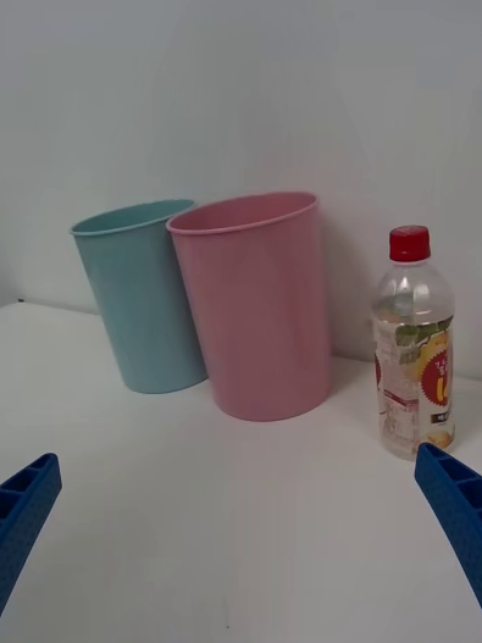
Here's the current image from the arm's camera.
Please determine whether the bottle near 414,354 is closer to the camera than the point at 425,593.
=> no
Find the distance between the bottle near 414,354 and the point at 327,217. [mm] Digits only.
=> 234
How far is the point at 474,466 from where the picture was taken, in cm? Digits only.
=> 42.0
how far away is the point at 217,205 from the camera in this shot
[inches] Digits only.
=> 22.8
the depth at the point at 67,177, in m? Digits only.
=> 0.819
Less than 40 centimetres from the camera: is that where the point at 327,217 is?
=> no
